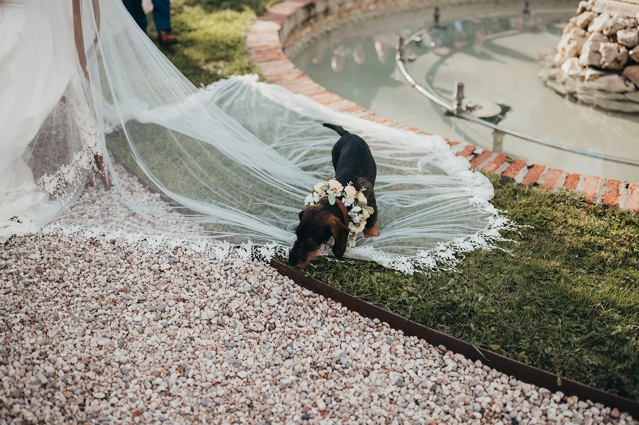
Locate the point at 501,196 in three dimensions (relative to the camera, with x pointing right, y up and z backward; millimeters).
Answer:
(1338, 115, -3764)

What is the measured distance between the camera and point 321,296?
303cm

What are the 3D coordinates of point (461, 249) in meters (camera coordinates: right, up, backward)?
(0.91, -0.24, -3.28)

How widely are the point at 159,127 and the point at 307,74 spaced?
300 centimetres

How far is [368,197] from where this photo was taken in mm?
3268

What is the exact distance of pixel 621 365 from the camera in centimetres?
252

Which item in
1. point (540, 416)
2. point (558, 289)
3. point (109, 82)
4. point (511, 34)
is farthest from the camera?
point (511, 34)

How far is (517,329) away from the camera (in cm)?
273

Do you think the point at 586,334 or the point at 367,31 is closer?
the point at 586,334

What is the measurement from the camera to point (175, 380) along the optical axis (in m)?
2.54

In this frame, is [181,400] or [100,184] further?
[100,184]

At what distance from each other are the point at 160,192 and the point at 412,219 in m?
1.82

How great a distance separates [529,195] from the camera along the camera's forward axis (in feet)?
12.4

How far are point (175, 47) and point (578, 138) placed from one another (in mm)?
4454

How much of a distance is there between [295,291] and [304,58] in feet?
14.8

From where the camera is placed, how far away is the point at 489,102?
5402 millimetres

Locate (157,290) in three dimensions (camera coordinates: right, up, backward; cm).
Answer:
(-97, -47, -306)

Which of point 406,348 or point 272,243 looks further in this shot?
point 272,243

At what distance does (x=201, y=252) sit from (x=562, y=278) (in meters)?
2.22

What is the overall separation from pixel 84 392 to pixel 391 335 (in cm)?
158

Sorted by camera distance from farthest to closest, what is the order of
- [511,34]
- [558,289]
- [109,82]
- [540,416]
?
1. [511,34]
2. [109,82]
3. [558,289]
4. [540,416]

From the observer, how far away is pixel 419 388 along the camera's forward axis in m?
2.54

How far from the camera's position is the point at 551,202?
3688 mm
